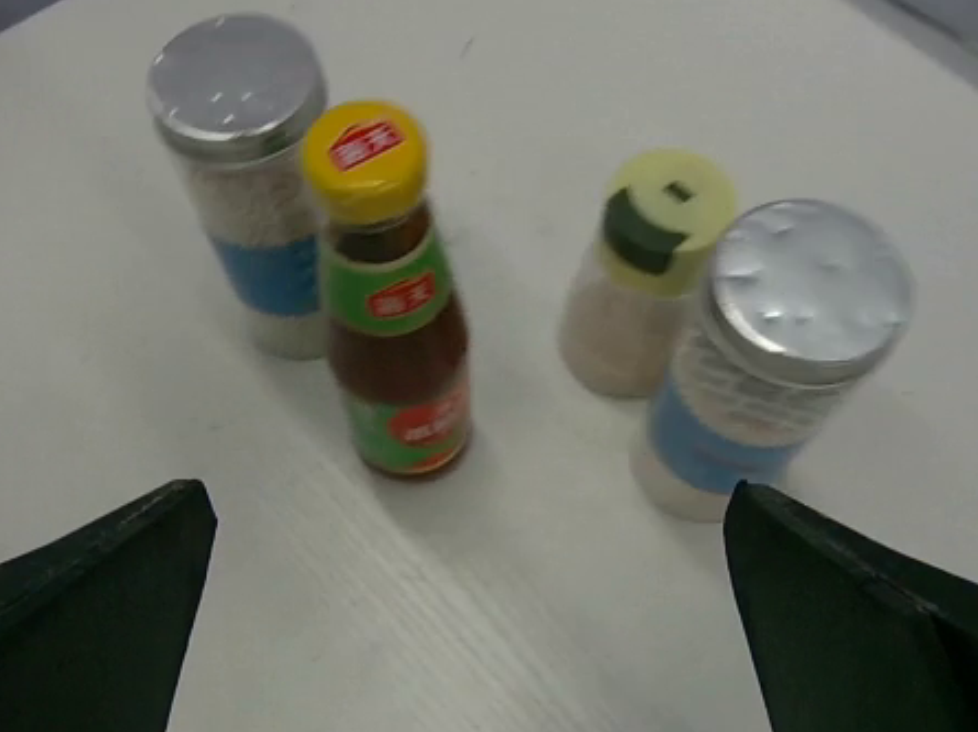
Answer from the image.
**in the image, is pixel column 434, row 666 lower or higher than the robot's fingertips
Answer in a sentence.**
In the image, pixel column 434, row 666 appears lower than the robot's fingertips.

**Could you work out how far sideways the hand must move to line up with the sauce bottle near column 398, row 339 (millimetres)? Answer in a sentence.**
Compared with the fingertips, the sauce bottle near column 398, row 339 sits off to the side by 20 mm to the left.

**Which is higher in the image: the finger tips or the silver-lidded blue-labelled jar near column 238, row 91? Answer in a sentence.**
The silver-lidded blue-labelled jar near column 238, row 91 is higher in the image.

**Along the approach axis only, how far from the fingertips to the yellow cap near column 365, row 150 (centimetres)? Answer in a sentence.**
Ignoring sideways offset, the yellow cap near column 365, row 150 is ahead of the fingertips along the approach axis by 10.2 cm.

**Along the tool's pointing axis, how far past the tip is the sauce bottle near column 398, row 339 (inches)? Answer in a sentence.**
Counting only the direction the gripper points, the sauce bottle near column 398, row 339 is ahead of the jaw tips by 4.0 in.

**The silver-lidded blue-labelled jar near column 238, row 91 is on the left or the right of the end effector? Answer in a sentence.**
To line up with the silver-lidded blue-labelled jar near column 238, row 91, the gripper must shift left.

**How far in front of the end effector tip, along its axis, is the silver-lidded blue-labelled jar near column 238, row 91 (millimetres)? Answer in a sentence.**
The forward offset of the silver-lidded blue-labelled jar near column 238, row 91 from the gripper's fingertips along the gripper's pointing direction is 168 mm.

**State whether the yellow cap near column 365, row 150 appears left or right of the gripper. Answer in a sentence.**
Aligning the TCP with the yellow cap near column 365, row 150 requires a shift to the left.

